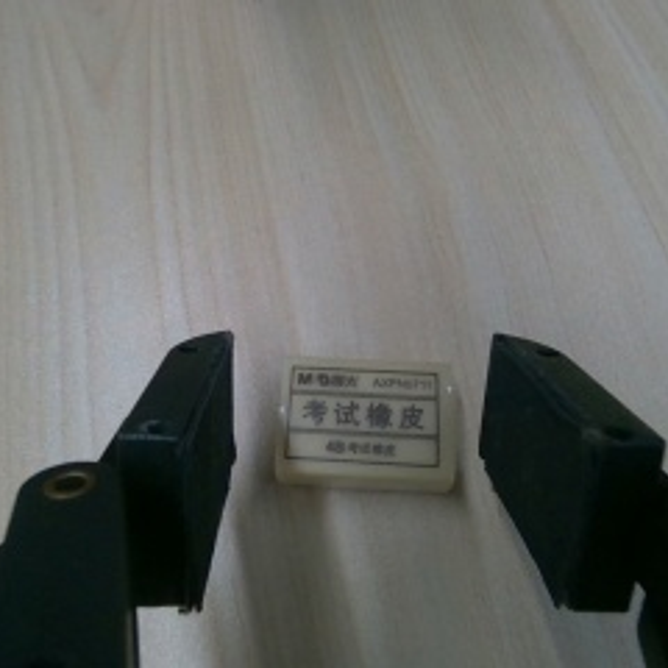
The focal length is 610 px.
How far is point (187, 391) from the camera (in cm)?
8.0
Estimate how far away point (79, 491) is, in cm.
6.6
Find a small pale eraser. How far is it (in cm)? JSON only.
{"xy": [368, 410], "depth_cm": 11.0}
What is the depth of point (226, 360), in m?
0.094
